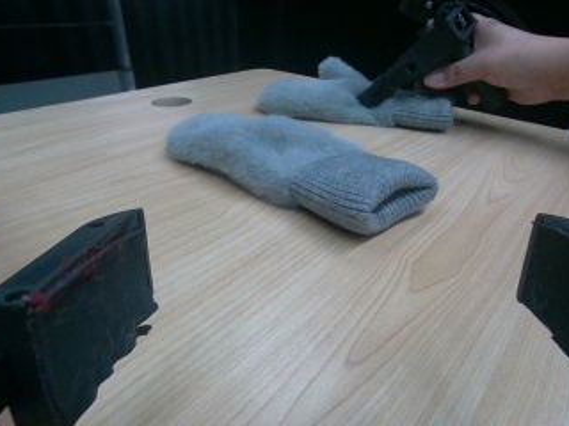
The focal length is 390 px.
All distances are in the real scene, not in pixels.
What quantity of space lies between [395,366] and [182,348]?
88mm

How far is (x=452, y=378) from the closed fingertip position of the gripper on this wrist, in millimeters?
87

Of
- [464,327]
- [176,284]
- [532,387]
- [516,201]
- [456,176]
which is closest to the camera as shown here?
[532,387]

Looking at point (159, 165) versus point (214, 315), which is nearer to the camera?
point (214, 315)

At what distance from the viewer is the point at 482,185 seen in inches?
11.87

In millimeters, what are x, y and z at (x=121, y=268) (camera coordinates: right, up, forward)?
(-34, -12, 81)

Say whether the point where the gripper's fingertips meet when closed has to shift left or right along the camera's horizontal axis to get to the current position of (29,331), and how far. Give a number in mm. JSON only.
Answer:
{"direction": "left", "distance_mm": 51}

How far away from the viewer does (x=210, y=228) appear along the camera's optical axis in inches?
9.62

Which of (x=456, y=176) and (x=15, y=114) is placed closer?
(x=456, y=176)

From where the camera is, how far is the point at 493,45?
362 mm

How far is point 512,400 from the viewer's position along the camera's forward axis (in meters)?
0.141

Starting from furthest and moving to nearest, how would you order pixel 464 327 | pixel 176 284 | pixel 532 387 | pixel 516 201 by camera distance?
pixel 516 201 > pixel 176 284 > pixel 464 327 > pixel 532 387

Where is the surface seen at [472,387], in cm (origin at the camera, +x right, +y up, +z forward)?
(7.3, -6.8, 14.6)

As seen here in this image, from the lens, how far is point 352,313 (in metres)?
0.181

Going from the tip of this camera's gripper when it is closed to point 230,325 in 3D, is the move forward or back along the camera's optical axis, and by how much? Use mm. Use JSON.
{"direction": "forward", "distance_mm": 61}

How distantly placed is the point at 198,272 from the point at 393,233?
12.1cm

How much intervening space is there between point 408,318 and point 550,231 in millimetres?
106

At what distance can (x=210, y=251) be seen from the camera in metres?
0.223

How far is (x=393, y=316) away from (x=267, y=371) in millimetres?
65

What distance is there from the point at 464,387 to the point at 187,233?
16.8 cm

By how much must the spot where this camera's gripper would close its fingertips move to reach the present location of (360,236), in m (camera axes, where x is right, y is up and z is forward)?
(0.033, -0.007, 0.124)

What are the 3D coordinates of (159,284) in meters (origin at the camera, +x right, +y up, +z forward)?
(-0.063, -0.036, 0.197)

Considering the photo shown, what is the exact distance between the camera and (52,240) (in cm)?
22.9

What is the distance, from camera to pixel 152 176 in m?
0.308

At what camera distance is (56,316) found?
62 millimetres

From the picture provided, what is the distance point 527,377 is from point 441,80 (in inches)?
12.51

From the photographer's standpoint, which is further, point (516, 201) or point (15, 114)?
point (15, 114)
